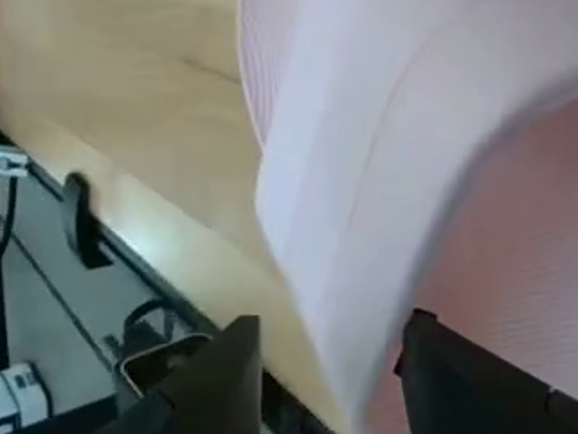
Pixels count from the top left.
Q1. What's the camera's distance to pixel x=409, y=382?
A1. 98 millimeters

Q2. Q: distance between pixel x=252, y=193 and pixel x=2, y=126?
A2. 389 millimeters

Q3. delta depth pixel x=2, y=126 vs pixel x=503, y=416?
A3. 457 millimeters

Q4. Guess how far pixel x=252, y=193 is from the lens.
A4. 232 millimeters

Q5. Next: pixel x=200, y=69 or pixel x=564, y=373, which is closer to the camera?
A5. Pixel x=564, y=373

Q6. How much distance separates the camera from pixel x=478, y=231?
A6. 136 millimeters

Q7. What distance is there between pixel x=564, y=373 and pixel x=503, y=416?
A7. 75 millimeters

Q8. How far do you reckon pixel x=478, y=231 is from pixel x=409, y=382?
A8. 51 millimeters

